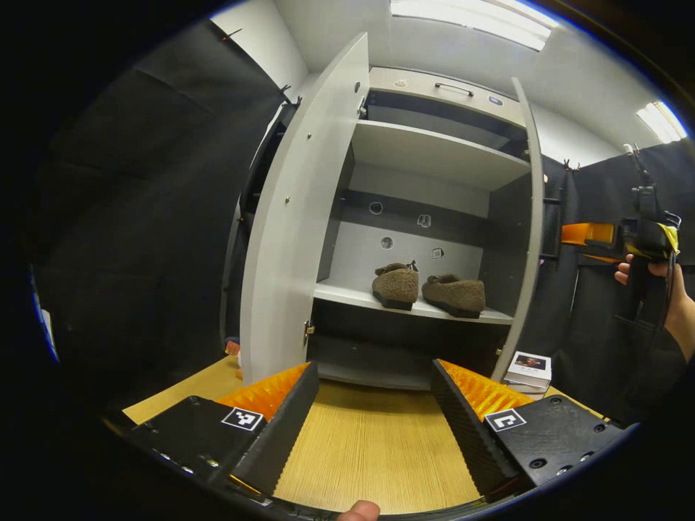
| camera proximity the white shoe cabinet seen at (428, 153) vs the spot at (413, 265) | The white shoe cabinet seen at (428, 153). |
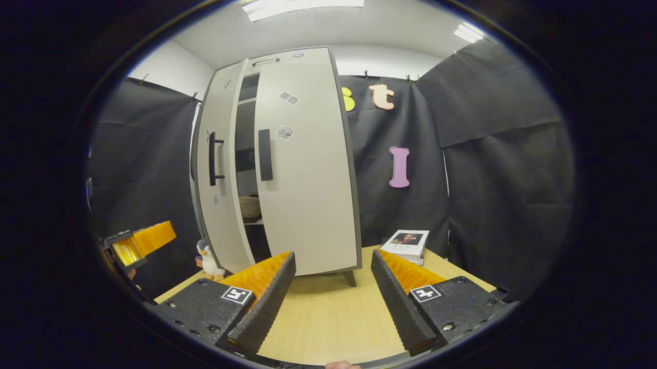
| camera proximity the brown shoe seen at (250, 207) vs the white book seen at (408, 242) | The brown shoe. |
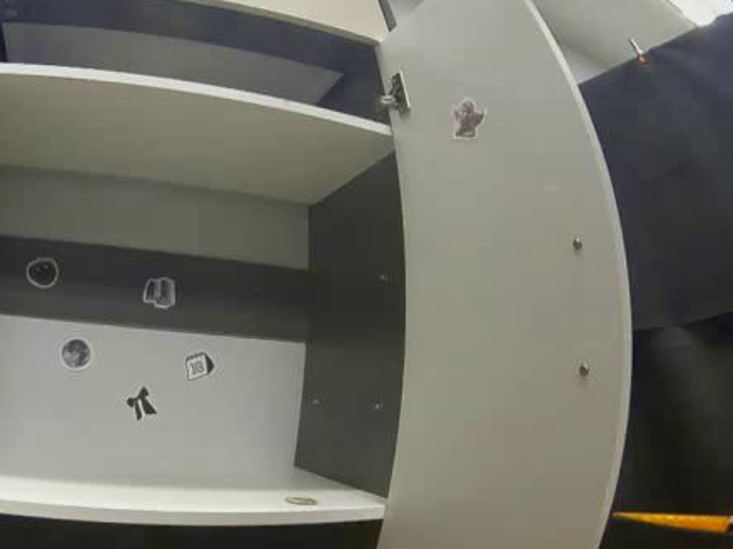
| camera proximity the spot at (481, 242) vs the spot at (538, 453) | The spot at (538, 453). |
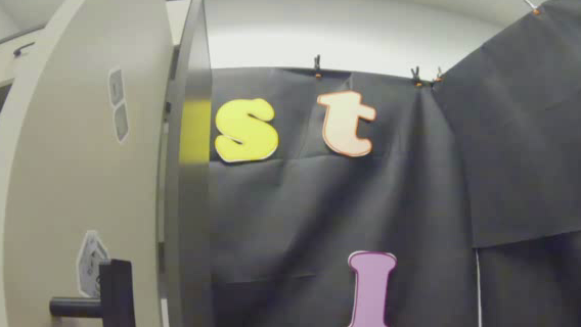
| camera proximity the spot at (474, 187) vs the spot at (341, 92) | The spot at (474, 187). |
